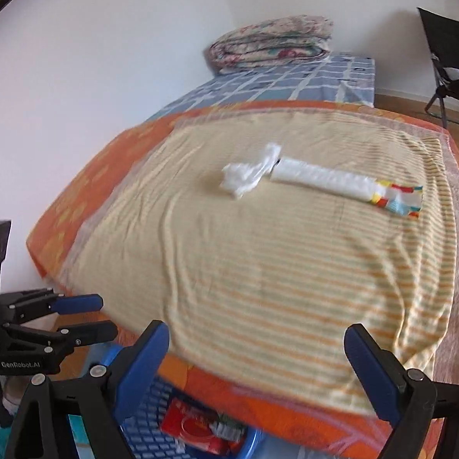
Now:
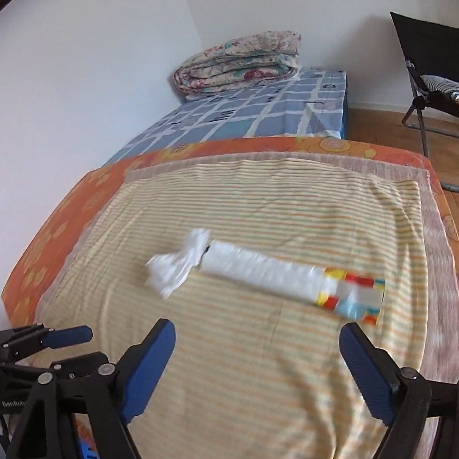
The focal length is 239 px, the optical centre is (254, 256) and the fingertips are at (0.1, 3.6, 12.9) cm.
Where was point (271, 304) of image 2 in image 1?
[335, 201]
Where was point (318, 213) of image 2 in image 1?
[364, 149]
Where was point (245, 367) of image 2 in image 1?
[318, 245]
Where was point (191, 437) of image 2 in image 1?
[266, 312]
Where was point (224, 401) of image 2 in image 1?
[302, 272]
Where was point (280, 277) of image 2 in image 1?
[342, 181]
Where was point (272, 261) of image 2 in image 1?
[335, 171]
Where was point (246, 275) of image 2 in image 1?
[314, 180]
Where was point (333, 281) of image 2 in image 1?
[383, 188]
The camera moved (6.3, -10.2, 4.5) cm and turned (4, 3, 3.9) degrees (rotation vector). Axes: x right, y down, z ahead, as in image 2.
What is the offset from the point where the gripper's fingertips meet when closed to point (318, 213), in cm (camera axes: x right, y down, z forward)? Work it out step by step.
In image 1: (364, 149)
Lens distortion: too large to triangulate
Estimated depth ≈ 29.7 cm
Right of the camera ≈ 8.3 cm
Down from the camera ≈ -5.6 cm
From the fingertips = (right, down, depth) - fingertips = (8.3, -5.6, 29.7) - (0.1, 3.6, 12.9) = (8.2, -9.2, 16.8) cm
Between the fingers? no
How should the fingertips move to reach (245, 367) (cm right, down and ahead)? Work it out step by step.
In image 1: (318, 245)
Lens distortion: too large to triangulate
Estimated depth ≈ 20.3 cm
Right of the camera ≈ -0.8 cm
Down from the camera ≈ 10.3 cm
From the fingertips = (right, down, depth) - fingertips = (-0.8, 10.3, 20.3) - (0.1, 3.6, 12.9) = (-0.9, 6.7, 7.4) cm
Between the fingers? no
